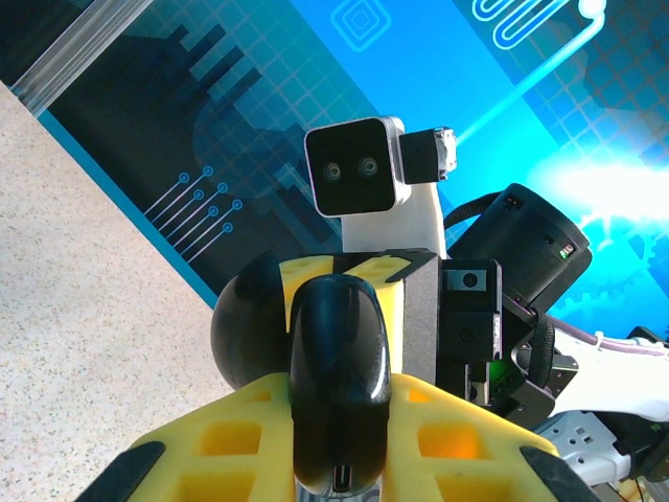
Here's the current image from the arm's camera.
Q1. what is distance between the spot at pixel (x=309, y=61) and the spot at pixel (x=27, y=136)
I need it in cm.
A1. 41.9 cm.

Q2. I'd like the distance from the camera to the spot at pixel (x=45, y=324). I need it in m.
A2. 0.373 m.

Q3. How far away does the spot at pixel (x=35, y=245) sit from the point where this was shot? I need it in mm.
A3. 430 mm.

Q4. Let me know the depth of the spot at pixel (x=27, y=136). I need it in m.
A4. 0.553 m.

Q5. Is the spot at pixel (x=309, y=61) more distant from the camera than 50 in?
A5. No.

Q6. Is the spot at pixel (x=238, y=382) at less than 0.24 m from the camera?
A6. Yes.

